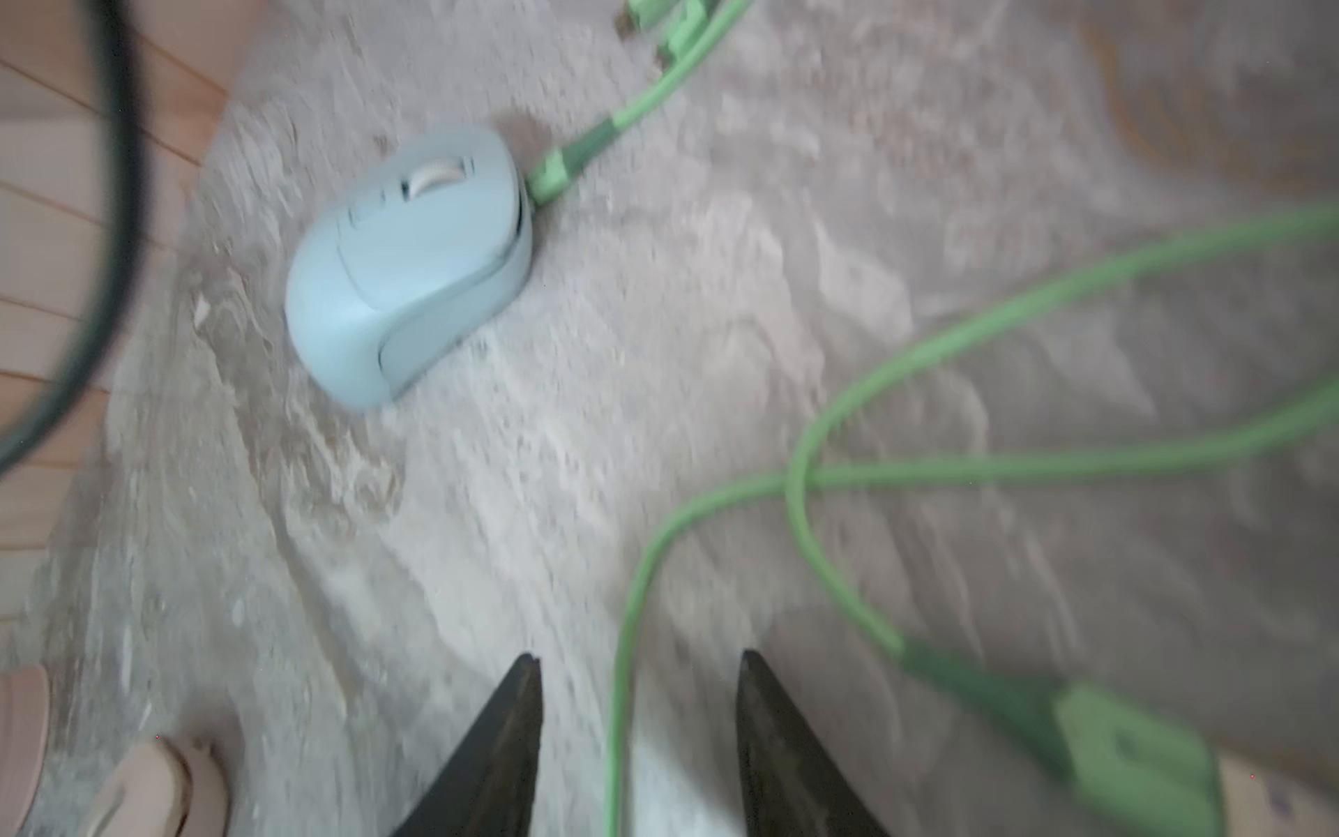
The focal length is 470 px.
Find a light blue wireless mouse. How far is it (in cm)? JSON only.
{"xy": [411, 263], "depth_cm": 13.1}
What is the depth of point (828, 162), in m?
0.108
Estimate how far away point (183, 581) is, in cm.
22.6
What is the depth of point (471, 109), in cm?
17.9
